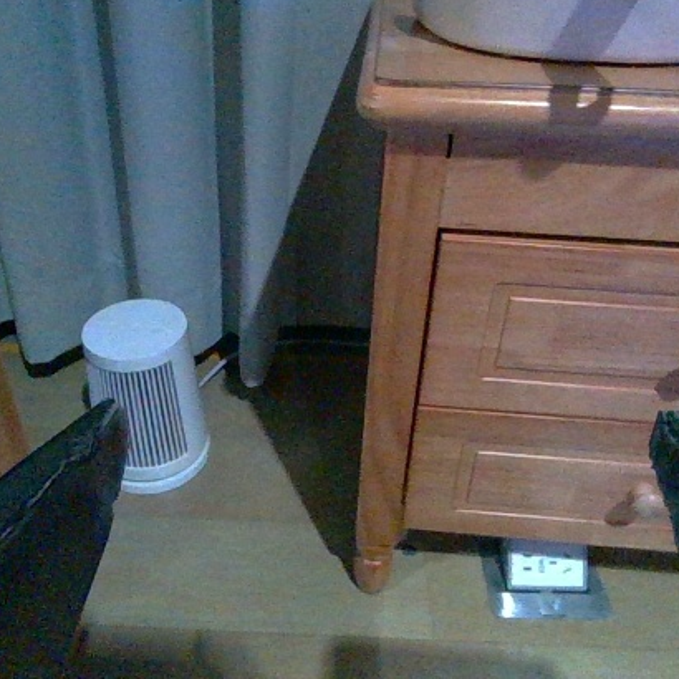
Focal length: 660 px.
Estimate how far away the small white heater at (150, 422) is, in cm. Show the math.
Real span ≈ 22.2 cm
Edges: (127, 300), (163, 490)
Span in the image = √((163 − 127)² + (490 − 300)²) = 193 px
Depth = focal length × real span / span in the image = 660 × 22.2 / 193 = 75.9 cm
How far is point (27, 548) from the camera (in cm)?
7.4
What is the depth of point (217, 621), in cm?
62.5
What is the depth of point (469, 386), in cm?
46.5
